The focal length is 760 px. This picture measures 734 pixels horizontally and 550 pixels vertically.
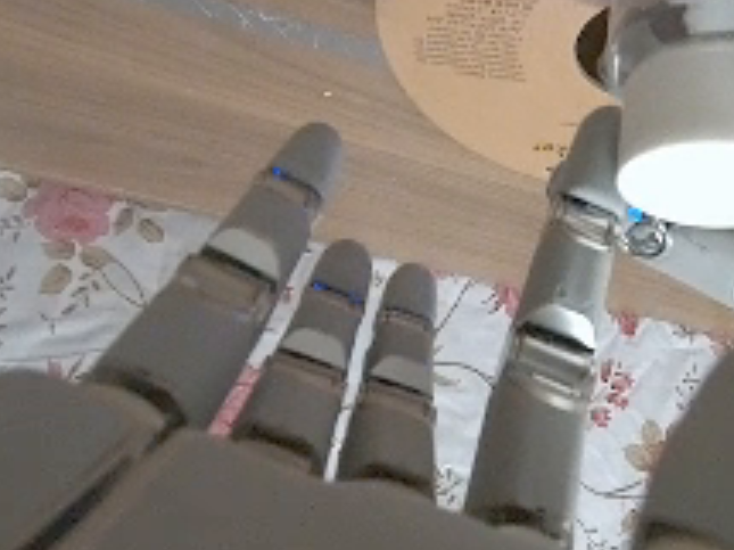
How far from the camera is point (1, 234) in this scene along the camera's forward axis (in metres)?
0.615

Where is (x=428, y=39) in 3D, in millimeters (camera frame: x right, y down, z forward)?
(24, -78, 277)

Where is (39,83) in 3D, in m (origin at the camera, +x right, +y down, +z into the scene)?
(-0.191, -0.104, 0.488)

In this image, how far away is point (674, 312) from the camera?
2.170ft

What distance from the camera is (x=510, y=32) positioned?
26.6 cm

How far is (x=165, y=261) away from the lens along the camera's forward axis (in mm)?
627

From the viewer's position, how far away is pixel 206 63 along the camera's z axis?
436mm

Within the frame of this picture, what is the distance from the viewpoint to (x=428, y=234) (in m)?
0.592

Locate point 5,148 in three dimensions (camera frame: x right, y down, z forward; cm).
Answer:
(-25.1, -8.1, 58.1)

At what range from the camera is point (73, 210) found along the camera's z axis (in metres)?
0.627

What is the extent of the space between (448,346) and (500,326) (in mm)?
51

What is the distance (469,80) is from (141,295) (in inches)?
15.54

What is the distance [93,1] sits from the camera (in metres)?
0.408

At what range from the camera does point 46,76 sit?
0.480m
